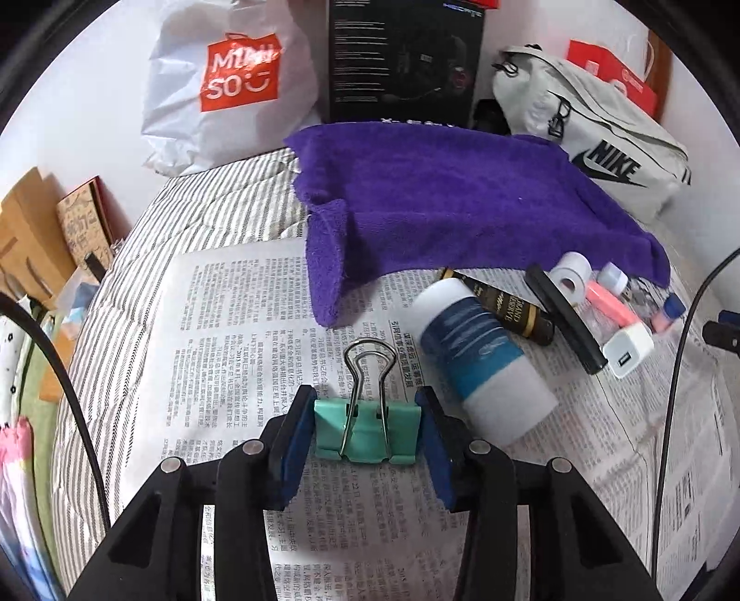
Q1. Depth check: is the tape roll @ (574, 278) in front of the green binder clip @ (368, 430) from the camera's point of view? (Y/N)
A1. N.

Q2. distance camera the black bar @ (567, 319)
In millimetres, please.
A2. Around 137 mm.

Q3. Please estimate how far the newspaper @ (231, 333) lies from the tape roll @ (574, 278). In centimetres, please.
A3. Around 20.8 cm.

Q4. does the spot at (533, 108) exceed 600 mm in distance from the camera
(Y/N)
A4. N.

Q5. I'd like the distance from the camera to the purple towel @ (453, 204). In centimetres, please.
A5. Around 21.7 cm.

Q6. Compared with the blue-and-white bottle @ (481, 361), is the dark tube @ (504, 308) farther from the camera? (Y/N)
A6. Y.

